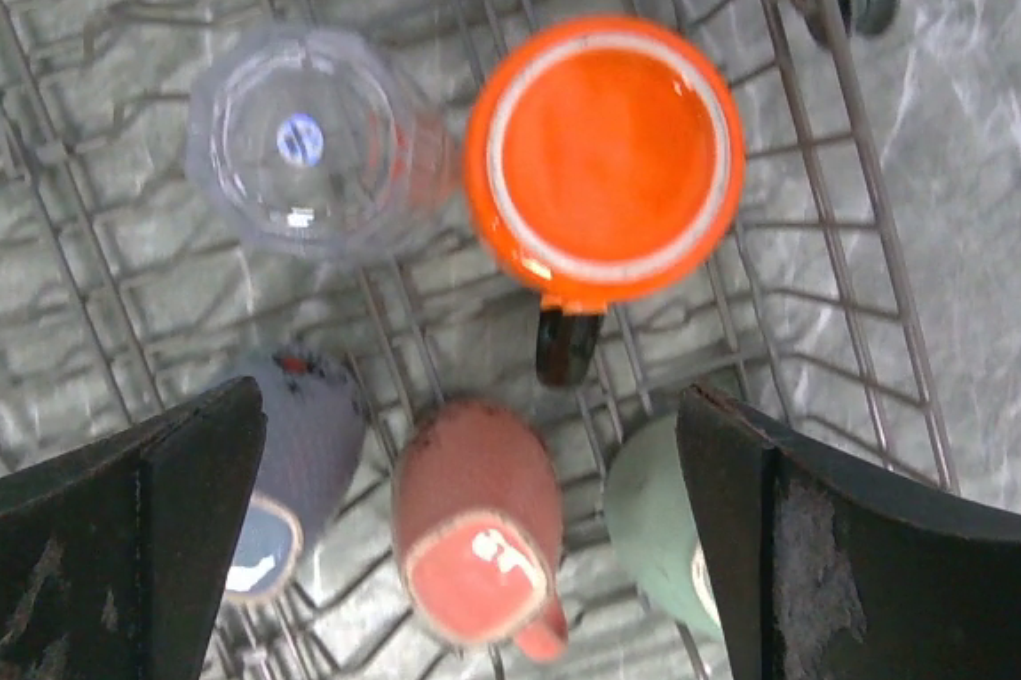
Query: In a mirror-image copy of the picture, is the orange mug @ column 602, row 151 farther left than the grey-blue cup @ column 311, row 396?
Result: yes
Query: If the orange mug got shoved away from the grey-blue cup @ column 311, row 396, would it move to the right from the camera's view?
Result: yes
